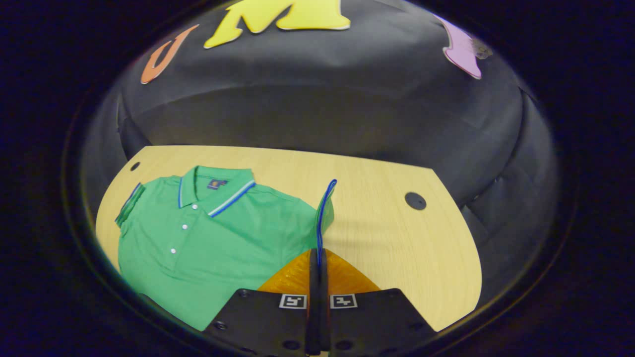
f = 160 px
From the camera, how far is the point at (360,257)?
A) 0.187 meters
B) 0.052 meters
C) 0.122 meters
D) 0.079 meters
A

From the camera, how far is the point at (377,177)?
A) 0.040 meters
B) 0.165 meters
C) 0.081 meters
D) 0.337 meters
D

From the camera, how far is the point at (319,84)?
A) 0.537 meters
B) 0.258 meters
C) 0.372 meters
B

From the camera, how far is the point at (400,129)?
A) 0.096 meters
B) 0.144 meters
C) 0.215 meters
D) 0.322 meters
D

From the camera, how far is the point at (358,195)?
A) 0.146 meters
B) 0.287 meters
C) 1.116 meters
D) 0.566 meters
B

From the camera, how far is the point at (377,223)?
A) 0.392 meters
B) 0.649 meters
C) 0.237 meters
C

